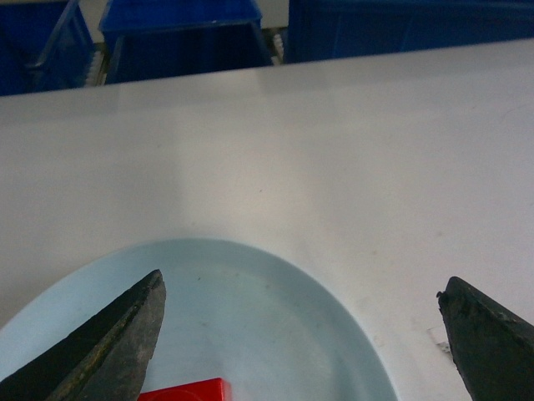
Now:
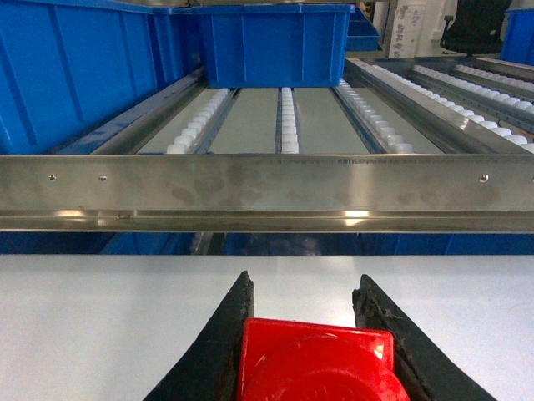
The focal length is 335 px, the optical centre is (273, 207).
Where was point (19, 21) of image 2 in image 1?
out of view
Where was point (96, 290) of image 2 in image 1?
out of view
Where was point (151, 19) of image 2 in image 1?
out of view
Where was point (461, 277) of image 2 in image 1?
[429, 81]
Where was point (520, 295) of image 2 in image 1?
[515, 94]
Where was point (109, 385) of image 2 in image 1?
out of view
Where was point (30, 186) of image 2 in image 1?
out of view
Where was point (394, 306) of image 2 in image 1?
on the gripper
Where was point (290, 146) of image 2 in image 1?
out of view
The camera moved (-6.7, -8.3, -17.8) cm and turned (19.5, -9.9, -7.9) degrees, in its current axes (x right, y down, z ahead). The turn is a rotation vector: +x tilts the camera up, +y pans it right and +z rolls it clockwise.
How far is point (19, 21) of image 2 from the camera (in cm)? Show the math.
In image 1: out of view, so can't triangulate
Depth by eye ≈ 36.2 cm
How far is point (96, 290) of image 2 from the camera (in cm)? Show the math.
In image 1: out of view, so can't triangulate
Depth by eye ≈ 43.0 cm
